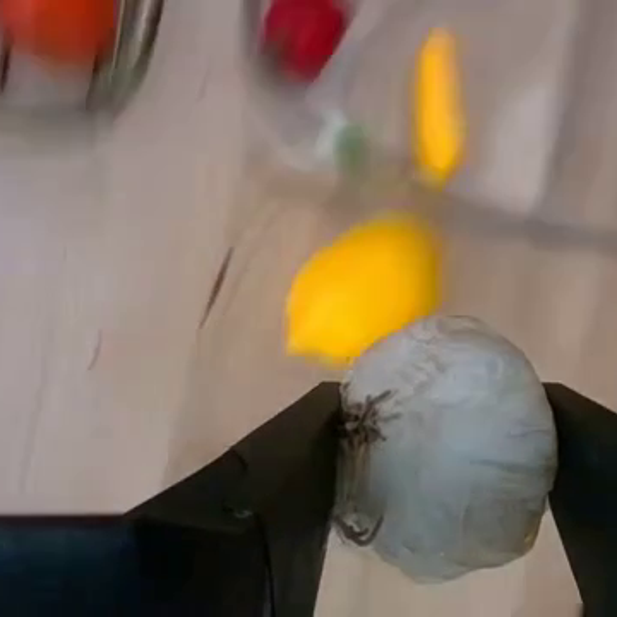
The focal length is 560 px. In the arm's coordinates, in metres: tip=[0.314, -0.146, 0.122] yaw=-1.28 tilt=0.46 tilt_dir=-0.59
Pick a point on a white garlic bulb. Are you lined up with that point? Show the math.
White garlic bulb: at (448, 446)
Going straight down, the gripper lands at: (443, 411)
Offset right in the picture ≈ -0.011 m
Offset up in the picture ≈ 0.000 m
Picture right, in the arm's axes = (cos(yaw), sin(yaw)) = (cos(-1.28), sin(-1.28)) = (0.287, -0.958)
Picture up, in the arm's axes = (-sin(yaw), cos(yaw)) = (0.958, 0.287)
Move = offset right × picture right + offset up × picture up = -0.011 × (0.287, -0.958) + 0.000 × (0.958, 0.287) = (-0.003, 0.011) m
Goal = tip + move = (0.314, -0.146) + (-0.003, 0.011) = (0.311, -0.135) m
Length of the move = √((-0.003)² + 0.011²) = 0.011 m
Lined up (within 0.02 m)? 0.011 < 0.02, so yes
